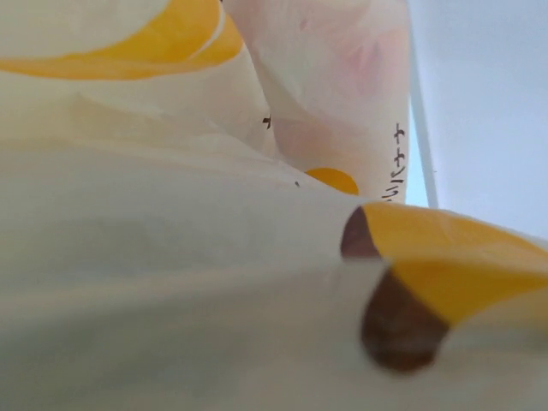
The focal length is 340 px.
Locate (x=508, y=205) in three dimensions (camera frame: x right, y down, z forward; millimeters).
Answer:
(237, -3, 340)

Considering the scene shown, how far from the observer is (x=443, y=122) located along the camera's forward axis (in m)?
0.333

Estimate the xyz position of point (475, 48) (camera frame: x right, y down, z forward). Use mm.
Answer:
(159, -129, 267)

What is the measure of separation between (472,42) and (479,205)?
179 millimetres

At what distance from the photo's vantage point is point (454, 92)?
0.304m

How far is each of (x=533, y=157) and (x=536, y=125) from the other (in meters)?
0.033

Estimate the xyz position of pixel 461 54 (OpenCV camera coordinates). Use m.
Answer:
(0.154, -0.129, 0.278)

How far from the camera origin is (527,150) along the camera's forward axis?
11.38 inches

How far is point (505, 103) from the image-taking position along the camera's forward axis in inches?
10.91

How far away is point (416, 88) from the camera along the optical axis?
1.062ft

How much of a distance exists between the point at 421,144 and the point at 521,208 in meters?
0.116

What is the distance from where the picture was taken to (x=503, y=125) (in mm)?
290

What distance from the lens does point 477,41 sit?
262mm

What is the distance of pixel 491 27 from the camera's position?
0.249 meters

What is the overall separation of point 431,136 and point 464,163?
0.044 meters

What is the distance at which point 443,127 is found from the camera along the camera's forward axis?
0.336 m
